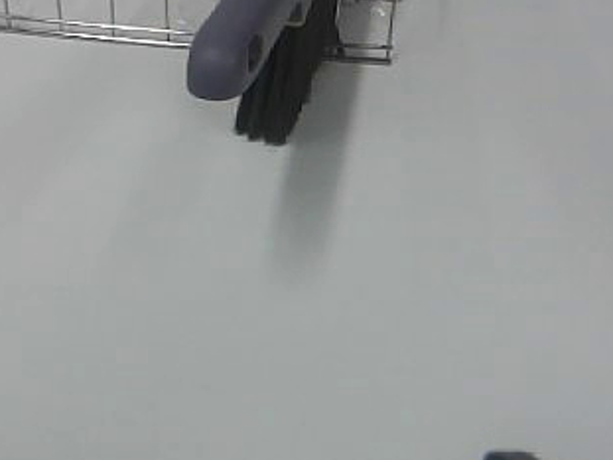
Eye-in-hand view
The distance from the camera to the spot at pixel column 207, row 245 is 51 cm.
The camera sees the spot at pixel column 513, row 336 at a depth of 49 cm.
The segment joining the spot at pixel column 353, row 429 and the spot at pixel column 600, row 210 has a length of 21 cm.
Ranking the spot at pixel column 489, row 105 and the spot at pixel column 146, row 281 by depth, the farther comes out as the spot at pixel column 489, row 105.
